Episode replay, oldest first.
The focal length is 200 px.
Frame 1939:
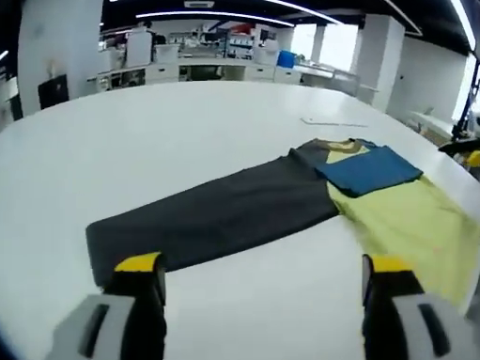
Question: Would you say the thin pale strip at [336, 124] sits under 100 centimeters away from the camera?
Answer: Yes.

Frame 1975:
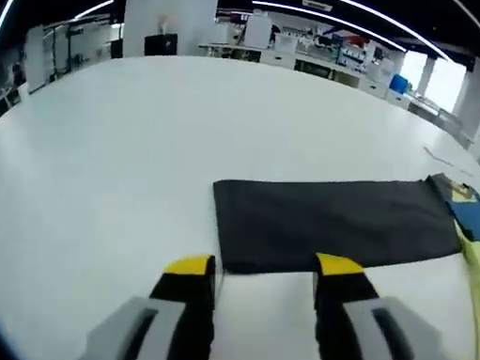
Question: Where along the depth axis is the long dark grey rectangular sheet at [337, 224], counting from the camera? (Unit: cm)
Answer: I'd say 16.0 centimeters.

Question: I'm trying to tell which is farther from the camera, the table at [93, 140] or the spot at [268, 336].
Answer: It's the table at [93, 140].

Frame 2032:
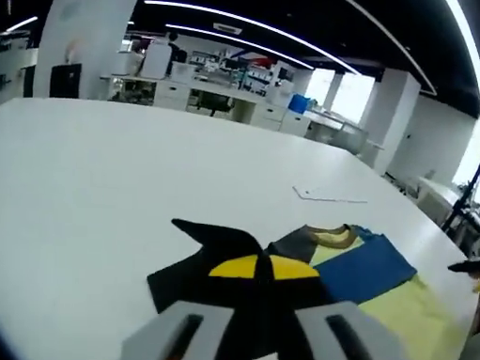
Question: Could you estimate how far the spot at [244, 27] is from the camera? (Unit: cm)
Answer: 472.6 centimeters or so.

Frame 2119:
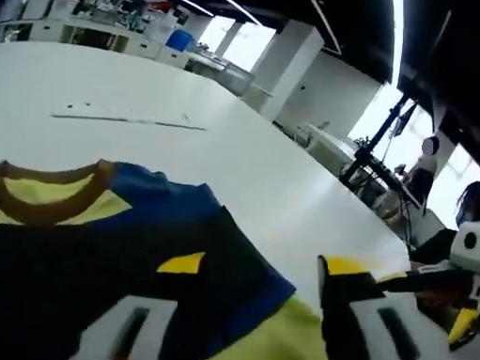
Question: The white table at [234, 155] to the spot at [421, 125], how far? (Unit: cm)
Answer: Approximately 485.0 centimeters.

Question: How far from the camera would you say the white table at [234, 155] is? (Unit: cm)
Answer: Roughly 35.2 centimeters.

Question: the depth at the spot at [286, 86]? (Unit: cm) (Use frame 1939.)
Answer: Somewhere near 97.8 centimeters.

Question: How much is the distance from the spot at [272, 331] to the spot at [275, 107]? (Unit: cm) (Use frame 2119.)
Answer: About 459.7 centimeters.

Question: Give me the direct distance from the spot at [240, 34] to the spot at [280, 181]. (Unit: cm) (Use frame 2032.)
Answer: Straight line: 662.3 centimeters.

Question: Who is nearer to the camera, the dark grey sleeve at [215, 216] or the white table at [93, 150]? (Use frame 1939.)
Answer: It's the dark grey sleeve.

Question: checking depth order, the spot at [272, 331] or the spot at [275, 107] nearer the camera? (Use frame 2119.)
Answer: The spot at [272, 331] sits closer.

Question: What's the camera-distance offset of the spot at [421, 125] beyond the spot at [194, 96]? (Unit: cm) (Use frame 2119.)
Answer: The spot at [421, 125] sits 231.1 centimeters further back.

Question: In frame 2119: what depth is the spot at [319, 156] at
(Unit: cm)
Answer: The depth is 221.1 centimeters.

